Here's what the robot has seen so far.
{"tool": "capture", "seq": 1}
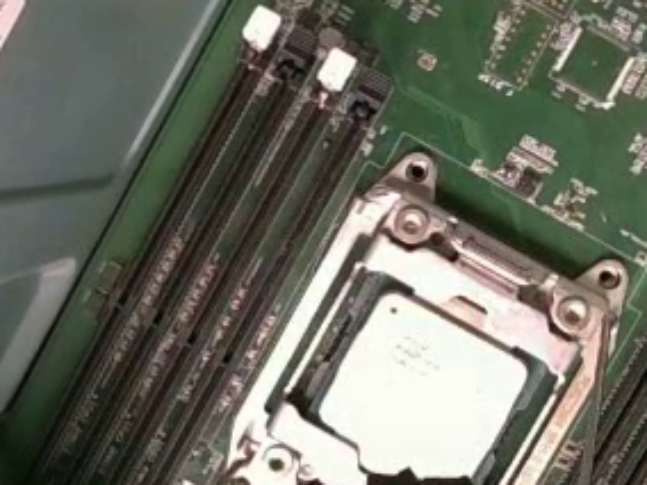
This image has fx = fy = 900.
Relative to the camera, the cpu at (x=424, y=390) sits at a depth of 23 cm.
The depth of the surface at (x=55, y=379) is 24 cm.
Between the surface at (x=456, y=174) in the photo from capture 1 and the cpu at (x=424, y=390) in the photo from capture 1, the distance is 5 cm.
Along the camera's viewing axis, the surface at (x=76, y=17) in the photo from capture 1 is 15 cm out.
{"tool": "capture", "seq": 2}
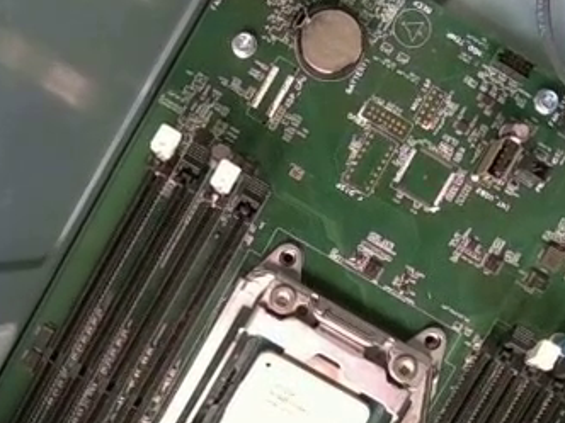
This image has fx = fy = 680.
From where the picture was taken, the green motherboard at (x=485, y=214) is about 22 cm away.
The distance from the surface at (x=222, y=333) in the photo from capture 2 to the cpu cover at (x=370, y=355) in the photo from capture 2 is 5 cm.
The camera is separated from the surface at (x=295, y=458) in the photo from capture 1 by 23 cm.
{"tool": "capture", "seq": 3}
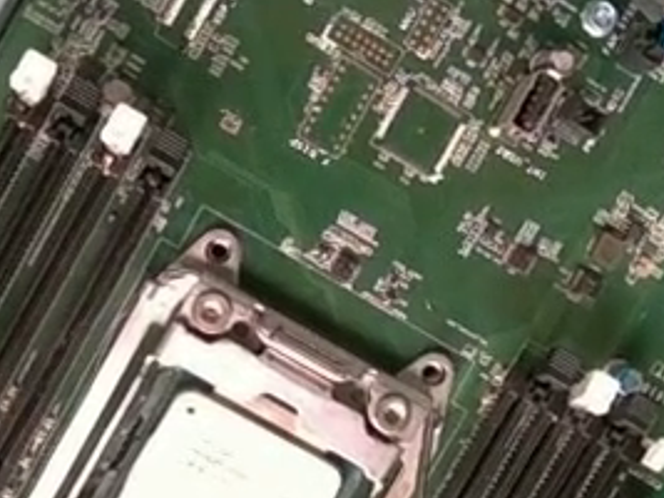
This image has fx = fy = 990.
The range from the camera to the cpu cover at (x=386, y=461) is 22 cm.
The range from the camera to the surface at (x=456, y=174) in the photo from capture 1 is 23 cm.
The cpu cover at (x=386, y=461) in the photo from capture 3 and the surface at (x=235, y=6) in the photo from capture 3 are 11 cm apart.
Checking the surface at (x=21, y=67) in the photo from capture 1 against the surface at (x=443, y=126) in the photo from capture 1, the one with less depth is the surface at (x=21, y=67) in the photo from capture 1.
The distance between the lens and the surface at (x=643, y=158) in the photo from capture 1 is 22 cm.
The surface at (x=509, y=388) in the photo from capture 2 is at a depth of 22 cm.
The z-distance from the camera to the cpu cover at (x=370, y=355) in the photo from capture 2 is 22 cm.
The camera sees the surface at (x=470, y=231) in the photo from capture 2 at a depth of 22 cm.
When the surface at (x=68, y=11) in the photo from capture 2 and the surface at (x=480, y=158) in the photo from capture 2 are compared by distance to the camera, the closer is the surface at (x=68, y=11) in the photo from capture 2.
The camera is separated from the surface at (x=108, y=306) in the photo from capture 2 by 22 cm.
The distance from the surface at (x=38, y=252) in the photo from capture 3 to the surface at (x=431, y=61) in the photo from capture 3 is 10 cm.
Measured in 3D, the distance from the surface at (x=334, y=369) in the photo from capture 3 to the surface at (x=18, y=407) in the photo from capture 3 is 7 cm.
